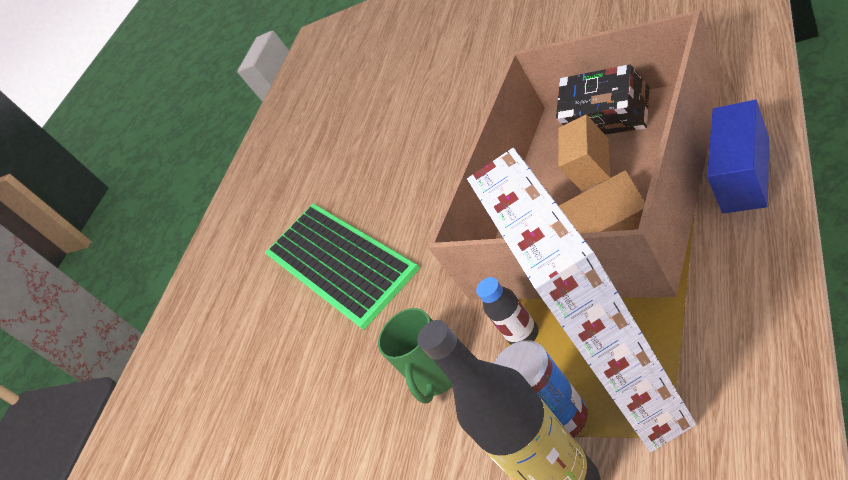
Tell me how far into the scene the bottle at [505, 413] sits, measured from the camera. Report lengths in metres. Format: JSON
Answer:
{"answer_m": 0.71}
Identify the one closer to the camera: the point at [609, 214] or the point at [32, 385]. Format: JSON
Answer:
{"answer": "point at [609, 214]"}
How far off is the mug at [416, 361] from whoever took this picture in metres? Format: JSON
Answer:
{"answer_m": 0.99}
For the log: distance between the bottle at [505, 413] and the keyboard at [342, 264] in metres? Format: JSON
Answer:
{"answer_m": 0.65}
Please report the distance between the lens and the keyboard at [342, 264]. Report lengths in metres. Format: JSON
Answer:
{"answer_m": 1.31}
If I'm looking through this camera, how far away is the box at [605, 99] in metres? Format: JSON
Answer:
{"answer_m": 1.13}
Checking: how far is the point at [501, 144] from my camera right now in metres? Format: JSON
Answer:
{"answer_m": 1.21}
